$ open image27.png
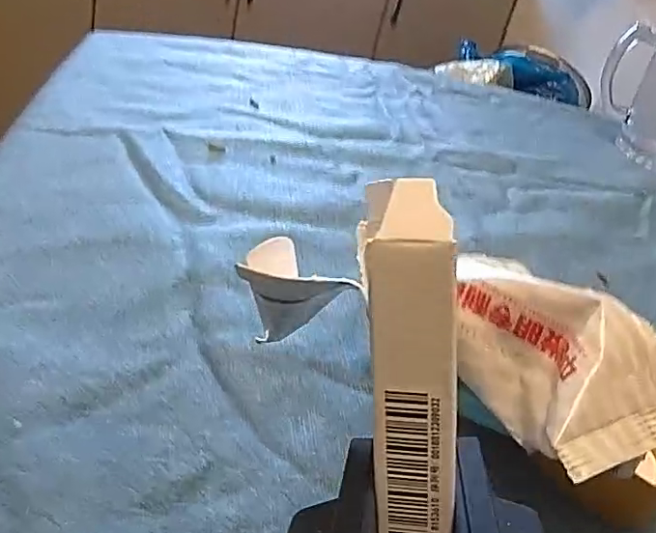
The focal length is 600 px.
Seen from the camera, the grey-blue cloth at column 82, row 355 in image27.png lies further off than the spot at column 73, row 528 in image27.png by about 5.9 cm.
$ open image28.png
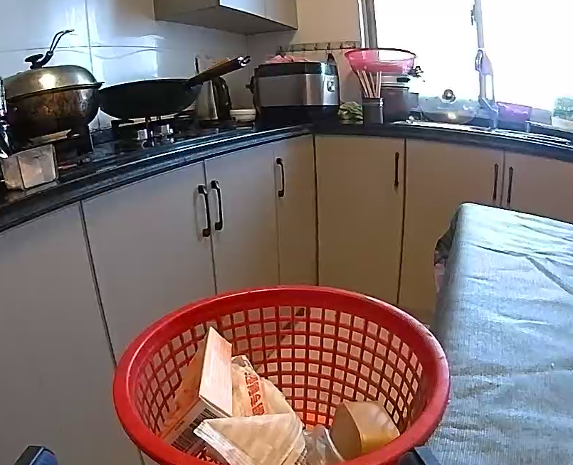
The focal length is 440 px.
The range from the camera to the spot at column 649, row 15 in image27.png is 90.4 cm.
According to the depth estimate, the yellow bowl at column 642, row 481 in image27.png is 18.6 cm from the camera.
